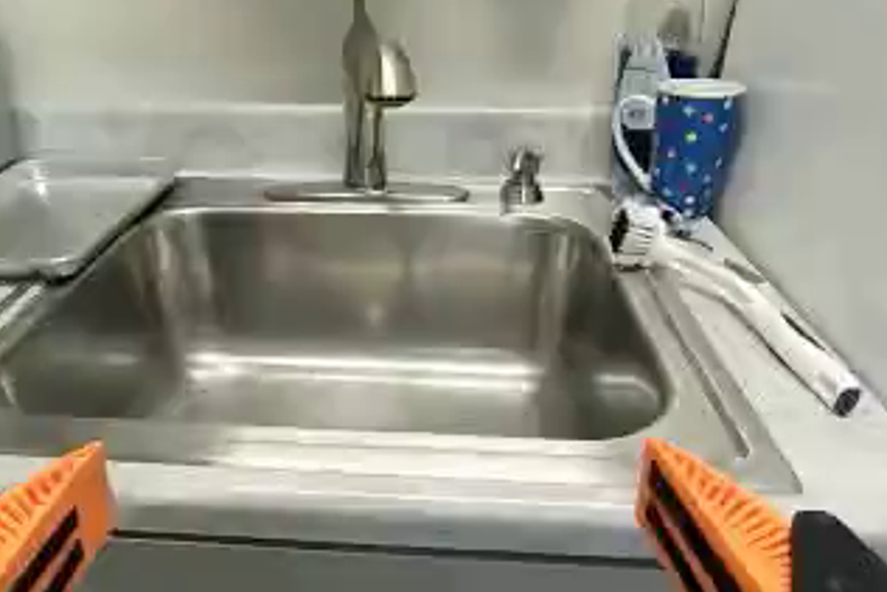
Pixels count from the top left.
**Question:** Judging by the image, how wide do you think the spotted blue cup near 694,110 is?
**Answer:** 0.080 meters.

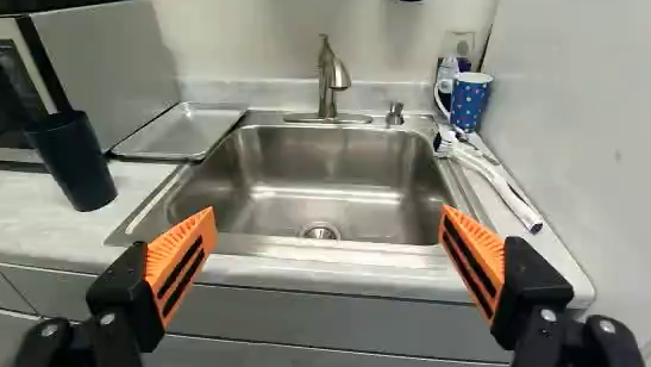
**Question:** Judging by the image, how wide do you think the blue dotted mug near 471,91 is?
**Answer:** 0.078 meters.

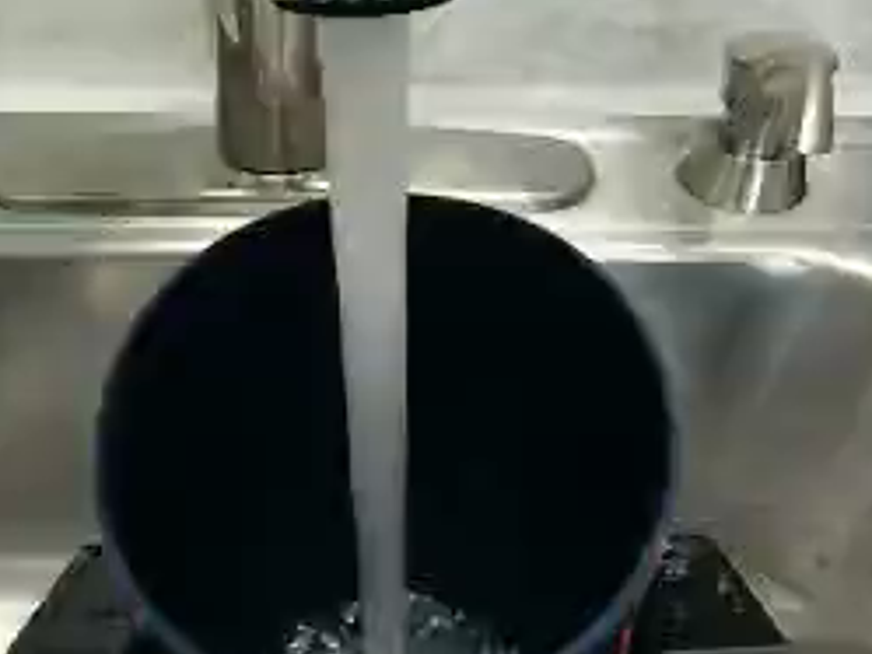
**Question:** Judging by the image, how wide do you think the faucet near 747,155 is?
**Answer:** 0.043 meters.

